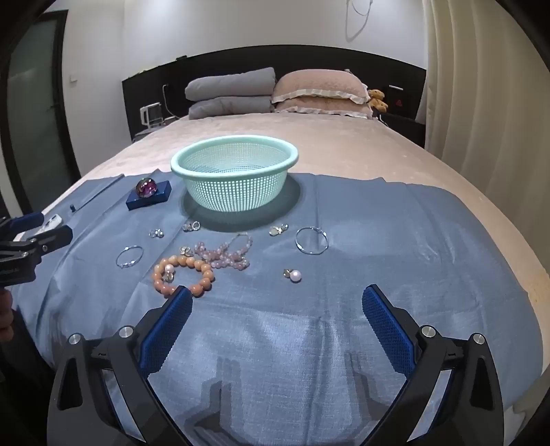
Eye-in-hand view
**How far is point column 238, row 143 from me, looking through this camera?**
Roughly 40.0 cm from the viewpoint.

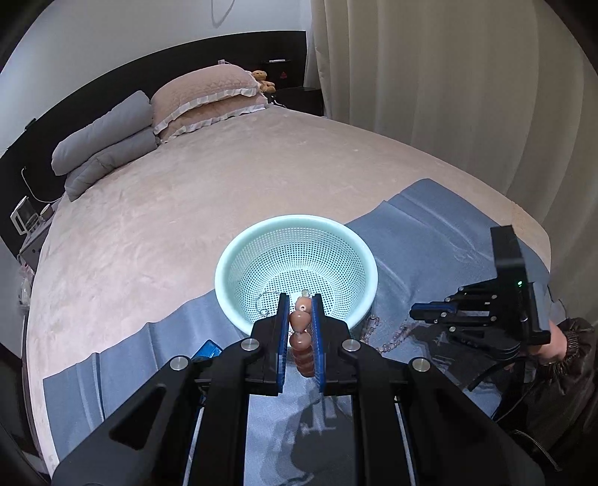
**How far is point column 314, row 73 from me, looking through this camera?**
Roughly 145.8 cm from the viewpoint.

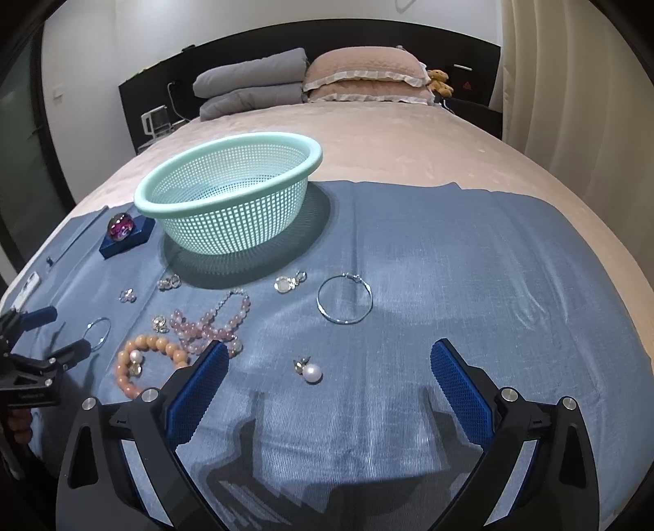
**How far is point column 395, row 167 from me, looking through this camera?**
Roughly 35.9 cm from the viewpoint.

